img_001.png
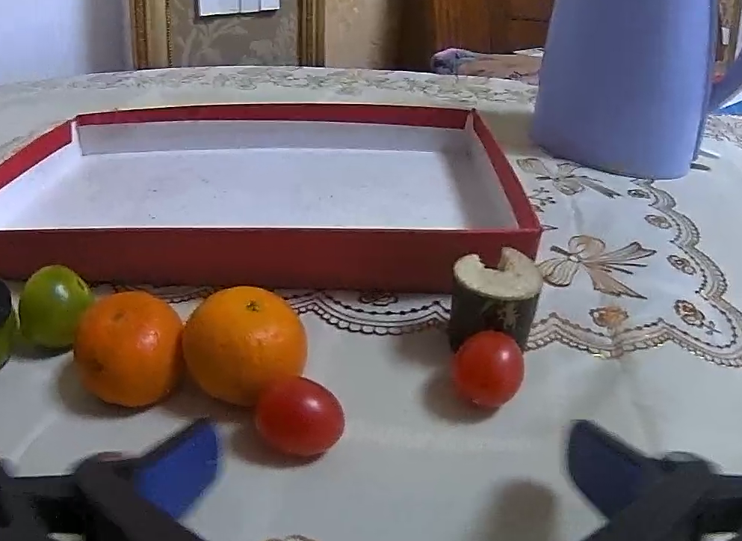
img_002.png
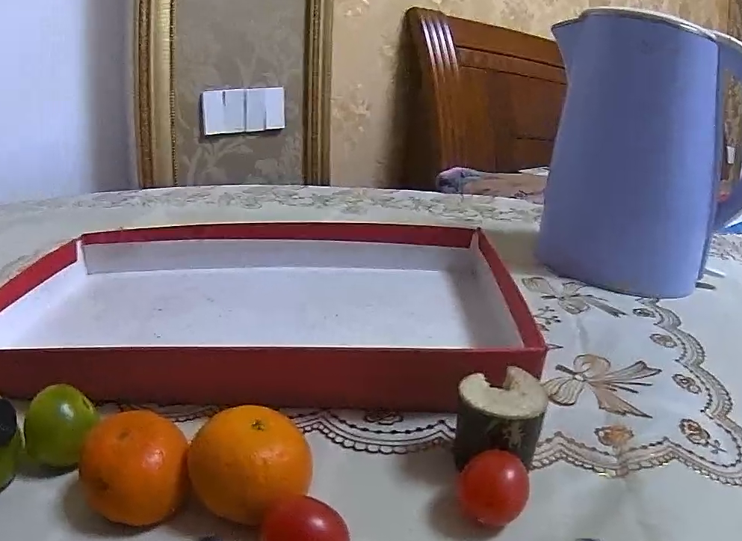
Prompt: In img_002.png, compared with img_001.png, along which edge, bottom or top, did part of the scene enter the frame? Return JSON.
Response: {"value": "top"}

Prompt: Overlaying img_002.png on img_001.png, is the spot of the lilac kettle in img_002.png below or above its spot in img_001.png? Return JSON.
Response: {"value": "below"}

